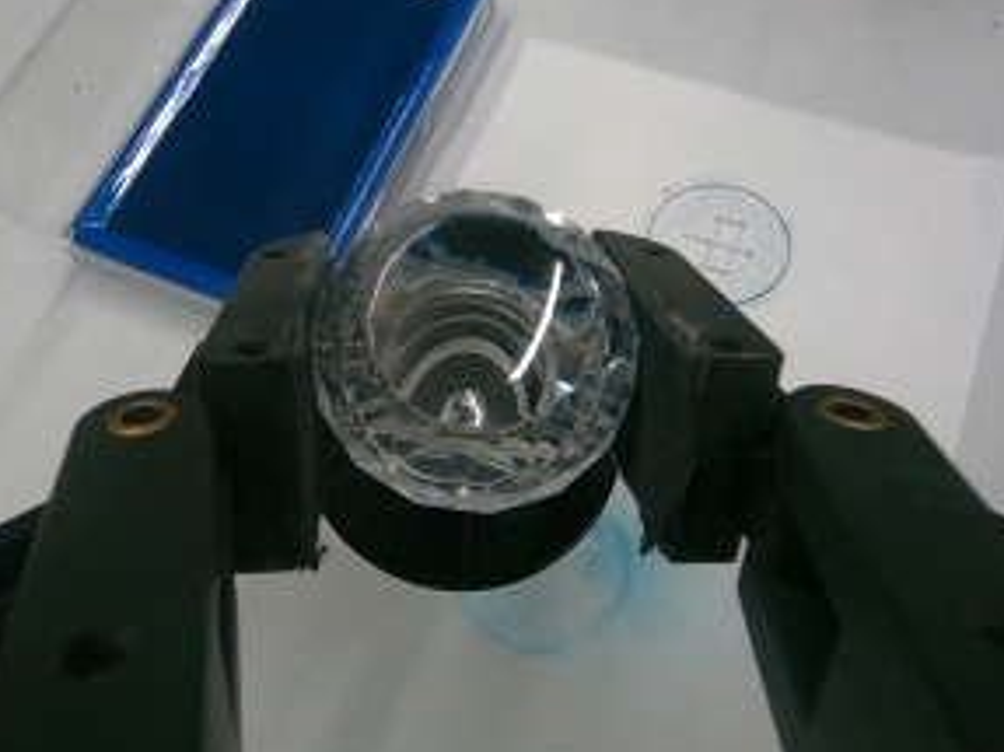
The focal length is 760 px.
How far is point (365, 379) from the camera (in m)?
0.097
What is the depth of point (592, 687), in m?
0.181
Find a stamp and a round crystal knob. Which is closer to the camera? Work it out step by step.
Stamp: pixel (715, 222), depth: about 22.1 cm
Round crystal knob: pixel (474, 309), depth: about 10.7 cm
Comparison: 10.7 < 22.1
Answer: round crystal knob
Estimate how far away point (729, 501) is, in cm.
8.6
